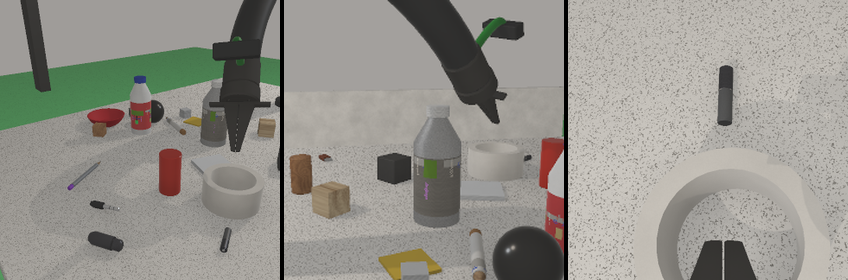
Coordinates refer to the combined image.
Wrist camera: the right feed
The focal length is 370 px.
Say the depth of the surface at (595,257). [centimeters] Around 24.3 centimeters.
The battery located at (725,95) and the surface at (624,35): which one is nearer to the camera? The battery located at (725,95).
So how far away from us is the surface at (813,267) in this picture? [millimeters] Around 177 millimeters.
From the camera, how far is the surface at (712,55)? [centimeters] Around 28.5 centimeters.
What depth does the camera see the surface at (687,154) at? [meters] Around 0.259 meters.
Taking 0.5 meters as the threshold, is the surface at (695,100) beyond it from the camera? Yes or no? No.
